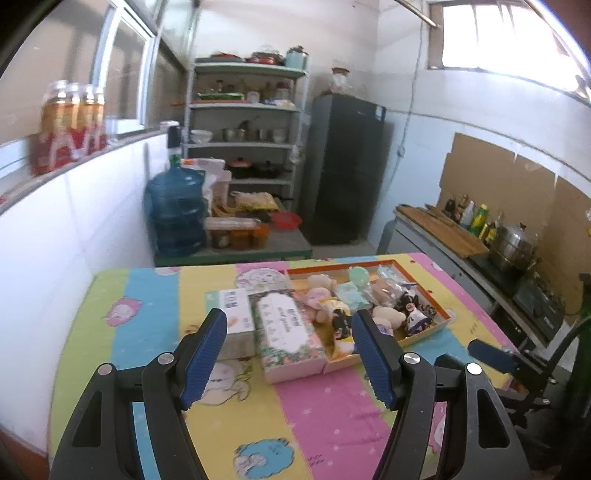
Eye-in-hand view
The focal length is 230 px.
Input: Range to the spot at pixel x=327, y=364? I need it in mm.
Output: 290 mm
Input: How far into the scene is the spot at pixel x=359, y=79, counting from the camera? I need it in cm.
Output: 195.2 cm
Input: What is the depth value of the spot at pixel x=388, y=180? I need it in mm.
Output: 2078 mm
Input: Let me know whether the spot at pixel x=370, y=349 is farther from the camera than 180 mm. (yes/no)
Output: no
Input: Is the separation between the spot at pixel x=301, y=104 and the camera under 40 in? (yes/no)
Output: no
